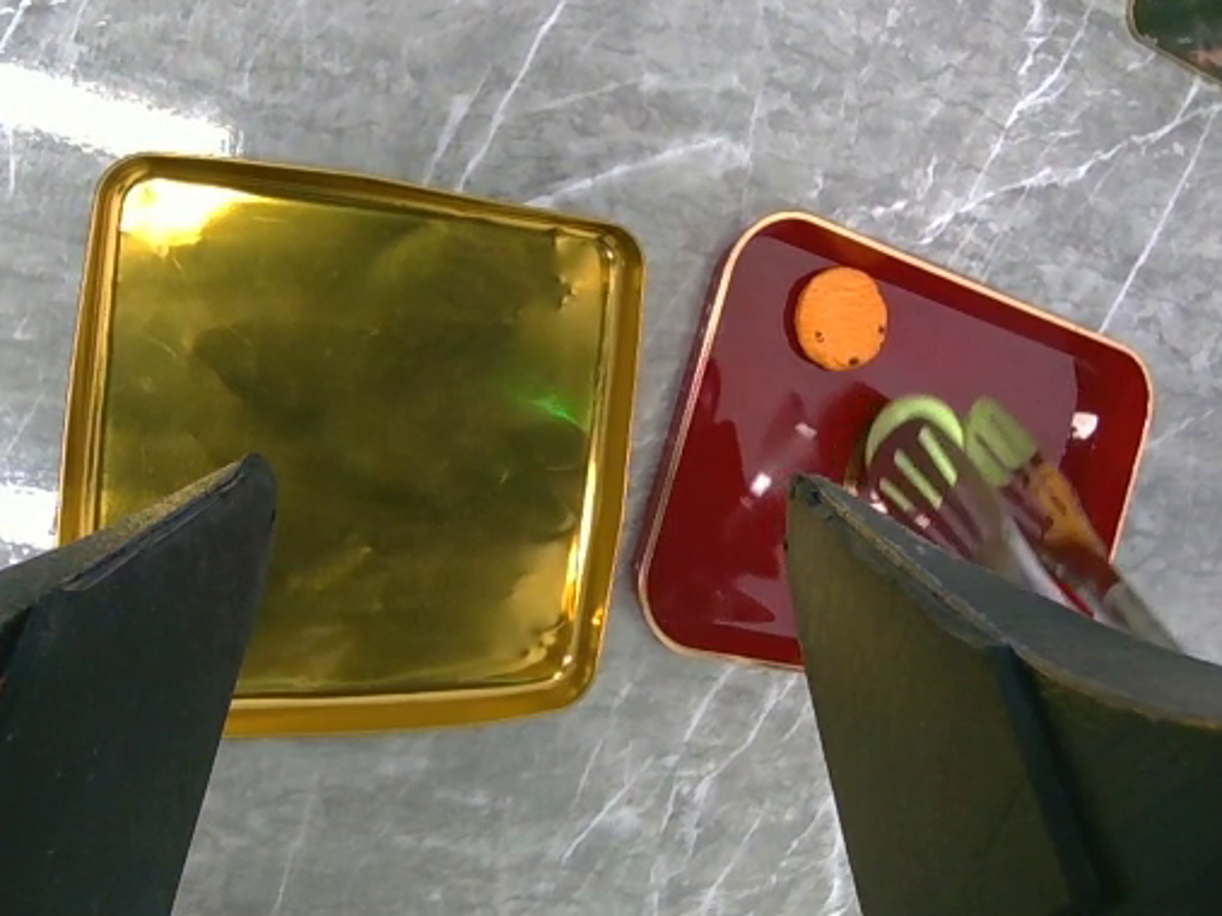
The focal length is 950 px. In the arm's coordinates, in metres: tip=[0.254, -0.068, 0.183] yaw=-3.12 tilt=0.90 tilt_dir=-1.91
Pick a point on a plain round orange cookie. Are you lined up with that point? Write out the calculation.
Plain round orange cookie: pixel (842, 312)
Spot straight below the gripper: (331, 400)
Offset right in the image ≈ 0.196 m
Offset up in the image ≈ 0.032 m
Image right, in the arm's axes = (cos(yaw), sin(yaw)) = (cos(-3.12), sin(-3.12)) = (-1.000, -0.022)
Image up, in the arm's axes = (-sin(yaw), cos(yaw)) = (0.022, -1.000)
Move = offset right · image right + offset up · image up = 0.196 · (-1.000, -0.022) + 0.032 · (0.022, -1.000) = (-0.195, -0.036) m
Target = tip + move = (0.254, -0.068) + (-0.195, -0.036) = (0.059, -0.104) m
Distance to move = √((-0.195)² + (-0.036)²) = 0.198 m
Lined up (within 0.02 m)? 0.198 ≥ 0.02, so no
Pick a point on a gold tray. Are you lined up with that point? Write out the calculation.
Gold tray: pixel (418, 348)
Spot straight below the gripper: (331, 400)
Offset right in the image ≈ 0.028 m
Offset up in the image ≈ 0.017 m
Image right, in the arm's axes = (cos(yaw), sin(yaw)) = (cos(-3.12), sin(-3.12)) = (-1.000, -0.022)
Image up, in the arm's axes = (-sin(yaw), cos(yaw)) = (0.022, -1.000)
Move = offset right · image right + offset up · image up = 0.028 · (-1.000, -0.022) + 0.017 · (0.022, -1.000) = (-0.028, -0.018) m
Target = tip + move = (0.254, -0.068) + (-0.028, -0.018) = (0.226, -0.086) m
Distance to move = √((-0.028)² + (-0.018)²) = 0.033 m
Lined up (within 0.02 m)? 0.033 ≥ 0.02, so no
